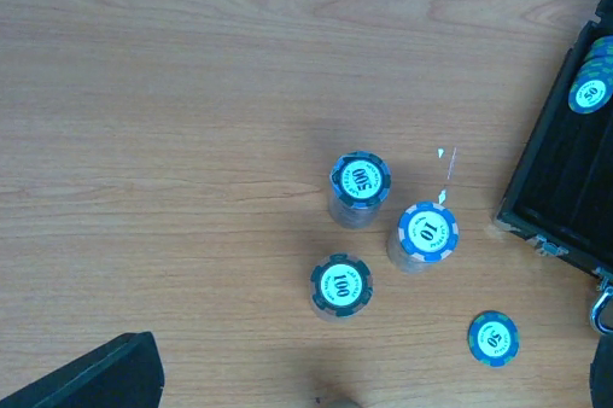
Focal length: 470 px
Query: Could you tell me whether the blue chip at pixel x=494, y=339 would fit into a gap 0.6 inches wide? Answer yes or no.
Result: No
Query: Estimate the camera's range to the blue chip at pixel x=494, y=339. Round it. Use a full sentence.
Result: The range from the camera to the blue chip at pixel x=494, y=339 is 14 inches.
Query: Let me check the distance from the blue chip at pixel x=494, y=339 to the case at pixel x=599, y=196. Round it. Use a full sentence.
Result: The distance separating the blue chip at pixel x=494, y=339 and the case at pixel x=599, y=196 is roughly 6 inches.
